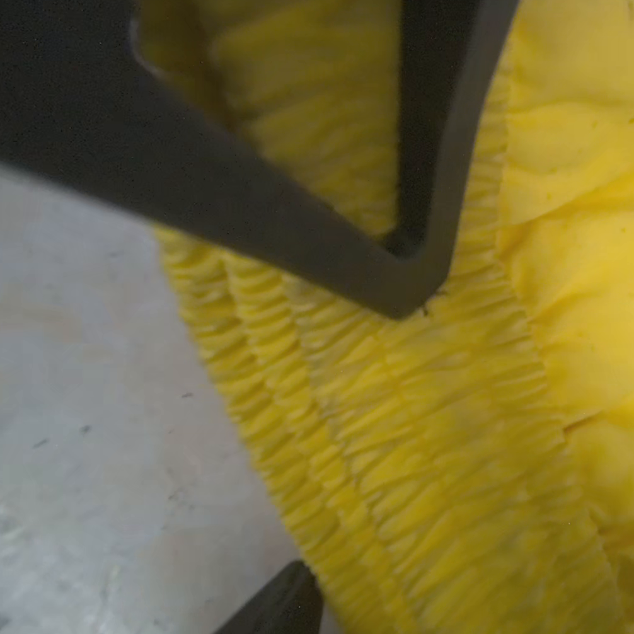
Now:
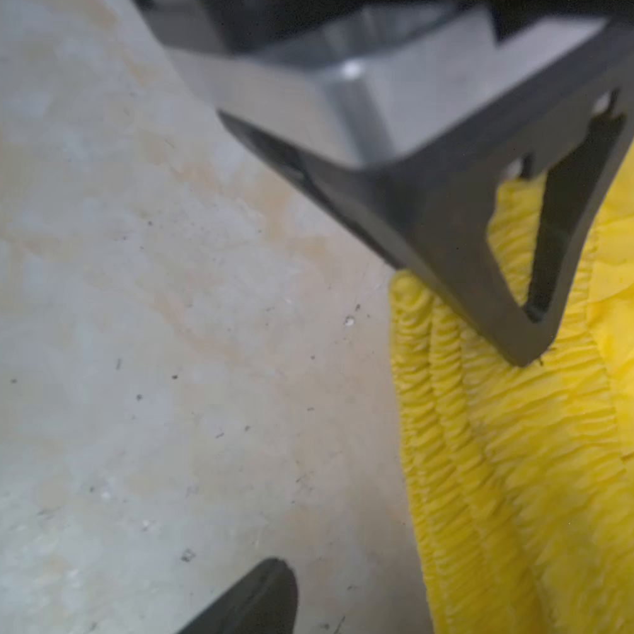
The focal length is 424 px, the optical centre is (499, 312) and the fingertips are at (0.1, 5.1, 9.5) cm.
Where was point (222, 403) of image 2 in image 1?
[42, 395]
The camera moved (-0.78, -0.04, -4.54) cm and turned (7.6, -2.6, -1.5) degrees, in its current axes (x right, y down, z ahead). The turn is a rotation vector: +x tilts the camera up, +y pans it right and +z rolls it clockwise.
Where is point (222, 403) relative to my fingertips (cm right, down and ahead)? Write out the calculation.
Match in image 1: (42, 395)
Lens distortion: small
Corrected for the turn = (42, 395) rotated by (-7.6, 2.6, 1.5) degrees = (65, 438)
Shift in x = 65 - 222 = -157 px
Pixels from centre = 65 - 499 = -434 px
Depth = (focal length · move right - pixels from centre · move ahead) / shift = (424 · (-0.78) - (-434) · (-4.54)) / (-157) = (-330.72 - 1970.36) / (-157) = -2301.08 / (-157) = 14.7 cm
Right of the camera ≈ -9.7 cm
Down from the camera ≈ 2.9 cm
Offset = (right, down, depth) - fingertips = (-9.7, 2.9, 14.7) - (0.1, 5.1, 9.5) = (-9.8, -2.2, 5.2) cm
Between the fingers? no
